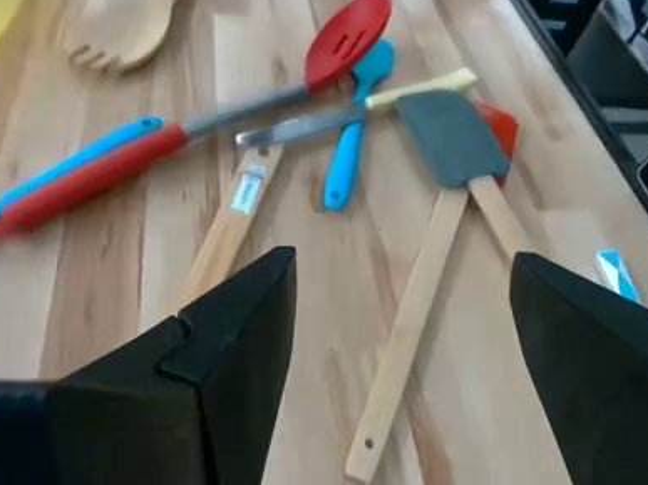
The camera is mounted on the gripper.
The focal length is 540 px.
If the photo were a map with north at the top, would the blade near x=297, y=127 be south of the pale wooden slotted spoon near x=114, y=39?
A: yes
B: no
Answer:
A
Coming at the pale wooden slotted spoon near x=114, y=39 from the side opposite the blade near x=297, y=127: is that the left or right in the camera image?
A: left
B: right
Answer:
A
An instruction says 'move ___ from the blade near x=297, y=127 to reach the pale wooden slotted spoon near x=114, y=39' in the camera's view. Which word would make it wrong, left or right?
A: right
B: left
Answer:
A
